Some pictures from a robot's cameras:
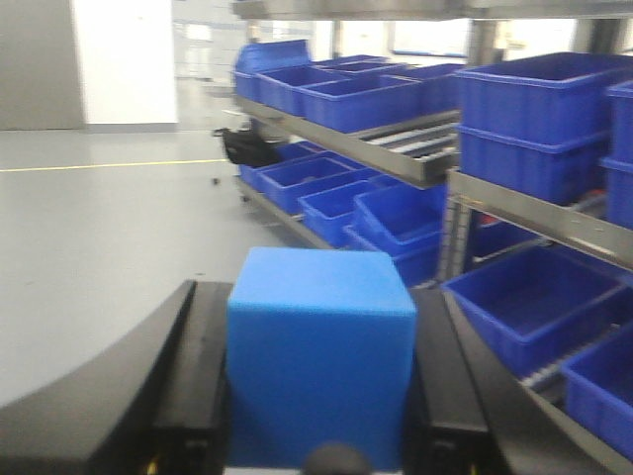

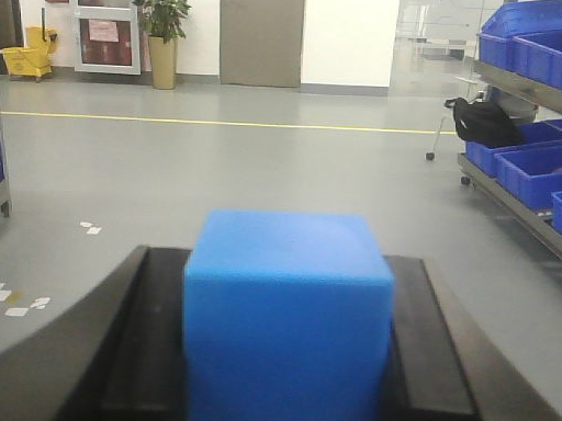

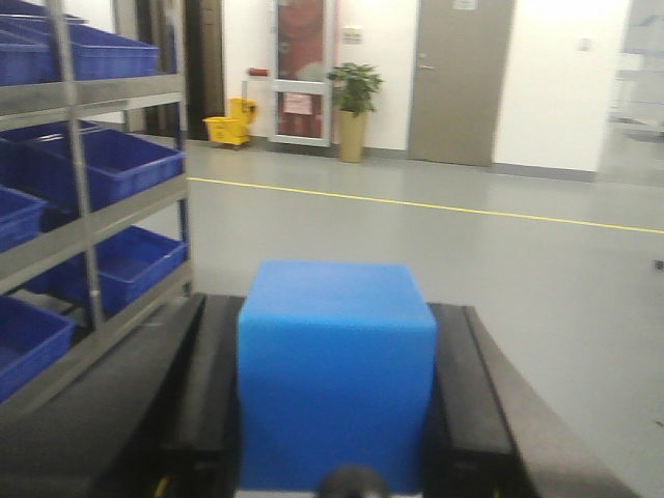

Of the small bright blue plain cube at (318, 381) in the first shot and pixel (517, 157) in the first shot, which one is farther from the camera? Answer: pixel (517, 157) in the first shot
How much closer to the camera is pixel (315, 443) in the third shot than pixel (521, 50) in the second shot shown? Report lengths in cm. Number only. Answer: 223
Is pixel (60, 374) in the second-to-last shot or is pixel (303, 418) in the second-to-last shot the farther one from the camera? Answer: pixel (303, 418) in the second-to-last shot
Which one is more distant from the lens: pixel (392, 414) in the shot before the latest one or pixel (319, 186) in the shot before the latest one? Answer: pixel (319, 186) in the shot before the latest one
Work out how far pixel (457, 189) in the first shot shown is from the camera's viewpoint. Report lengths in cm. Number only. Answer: 129
